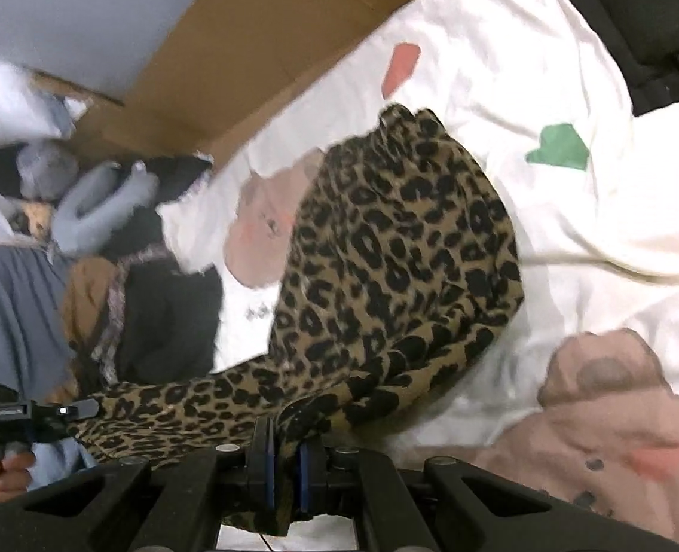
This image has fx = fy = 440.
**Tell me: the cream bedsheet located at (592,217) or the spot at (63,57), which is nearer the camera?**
cream bedsheet located at (592,217)

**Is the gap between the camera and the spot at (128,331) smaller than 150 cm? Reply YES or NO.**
YES

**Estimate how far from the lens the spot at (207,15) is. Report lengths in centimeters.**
55.6

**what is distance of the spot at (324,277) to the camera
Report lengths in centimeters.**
38.6

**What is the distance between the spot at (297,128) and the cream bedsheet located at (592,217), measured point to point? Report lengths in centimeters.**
43.1

